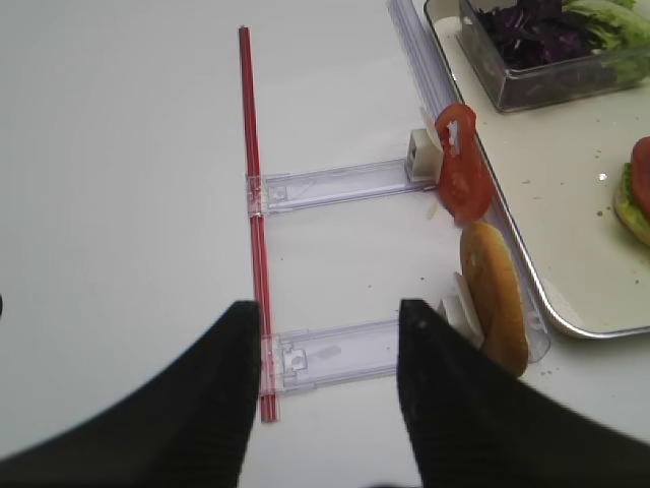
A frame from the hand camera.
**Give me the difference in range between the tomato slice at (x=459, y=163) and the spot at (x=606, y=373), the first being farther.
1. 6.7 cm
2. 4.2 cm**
1. 6.7 cm

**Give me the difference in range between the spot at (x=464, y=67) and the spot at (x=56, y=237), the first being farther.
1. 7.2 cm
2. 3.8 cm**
1. 7.2 cm

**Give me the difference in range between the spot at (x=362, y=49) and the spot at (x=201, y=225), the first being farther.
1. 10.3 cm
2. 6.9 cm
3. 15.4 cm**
1. 10.3 cm

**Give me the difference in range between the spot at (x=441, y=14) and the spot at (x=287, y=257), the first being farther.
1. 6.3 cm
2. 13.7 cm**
2. 13.7 cm

